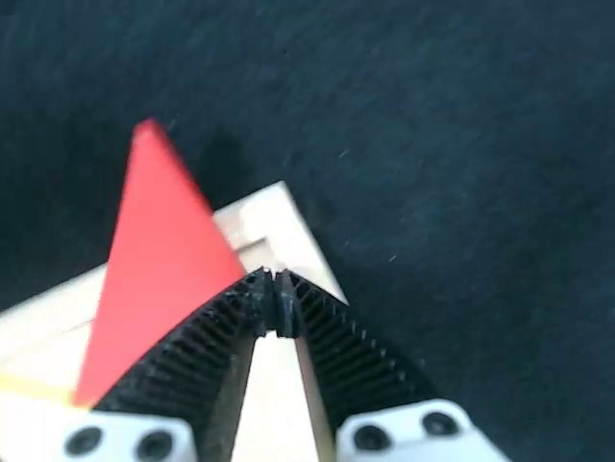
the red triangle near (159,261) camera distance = 0.121 m
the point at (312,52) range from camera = 0.110 m
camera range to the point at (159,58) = 0.108 m
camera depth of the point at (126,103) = 0.111 m
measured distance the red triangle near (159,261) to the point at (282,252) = 0.034 m
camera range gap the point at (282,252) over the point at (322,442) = 0.042 m
